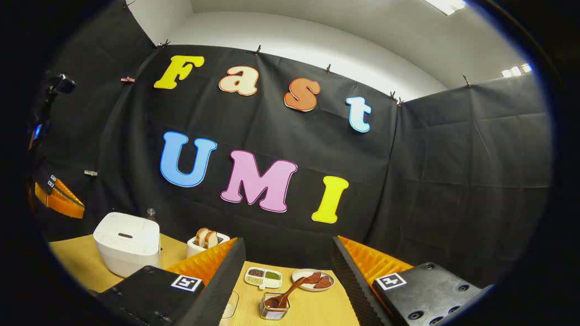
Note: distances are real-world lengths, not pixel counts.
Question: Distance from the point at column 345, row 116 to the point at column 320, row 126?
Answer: 19.8 centimetres

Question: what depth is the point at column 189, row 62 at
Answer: 85.5 centimetres

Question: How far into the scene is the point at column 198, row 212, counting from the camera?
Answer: 84.4 centimetres

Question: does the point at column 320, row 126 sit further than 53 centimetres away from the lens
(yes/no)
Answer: yes

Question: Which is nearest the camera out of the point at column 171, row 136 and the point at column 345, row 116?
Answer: the point at column 171, row 136

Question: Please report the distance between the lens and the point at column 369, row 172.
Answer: 104.3 centimetres

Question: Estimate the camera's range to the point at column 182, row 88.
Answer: 84.7 centimetres

